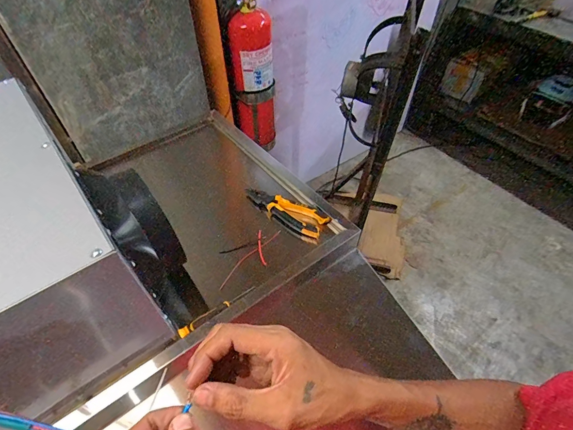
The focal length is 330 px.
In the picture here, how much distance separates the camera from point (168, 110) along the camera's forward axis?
1.129 metres

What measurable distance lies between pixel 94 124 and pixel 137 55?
0.240 m

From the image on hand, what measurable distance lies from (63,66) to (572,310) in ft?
7.567

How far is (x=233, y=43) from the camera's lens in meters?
1.301

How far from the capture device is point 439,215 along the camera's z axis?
6.840ft

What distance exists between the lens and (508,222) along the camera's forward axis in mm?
2060

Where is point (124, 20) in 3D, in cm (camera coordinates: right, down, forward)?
(-44.6, -53.2, 94.3)

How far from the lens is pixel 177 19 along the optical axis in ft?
3.372

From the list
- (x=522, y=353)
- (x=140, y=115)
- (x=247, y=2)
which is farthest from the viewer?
(x=522, y=353)

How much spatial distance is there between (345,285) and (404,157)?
2033 mm

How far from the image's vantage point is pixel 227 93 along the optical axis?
1.338 metres

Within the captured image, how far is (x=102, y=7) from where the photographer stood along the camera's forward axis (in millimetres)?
894

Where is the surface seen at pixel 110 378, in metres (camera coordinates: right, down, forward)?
(-0.236, 0.220, 0.427)

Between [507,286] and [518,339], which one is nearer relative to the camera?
[518,339]

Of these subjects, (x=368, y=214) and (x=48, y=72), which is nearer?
(x=48, y=72)

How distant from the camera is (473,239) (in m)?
1.970

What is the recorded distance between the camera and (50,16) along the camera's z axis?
823mm

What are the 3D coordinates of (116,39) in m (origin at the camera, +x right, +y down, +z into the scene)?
(-0.475, -0.487, 0.952)

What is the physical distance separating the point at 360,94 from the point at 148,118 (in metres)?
0.831

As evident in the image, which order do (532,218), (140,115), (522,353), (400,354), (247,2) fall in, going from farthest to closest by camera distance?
(532,218) → (522,353) → (247,2) → (140,115) → (400,354)

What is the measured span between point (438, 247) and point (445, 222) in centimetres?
20.7

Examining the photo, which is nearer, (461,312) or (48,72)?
(48,72)

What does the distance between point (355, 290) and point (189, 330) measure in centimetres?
28.7
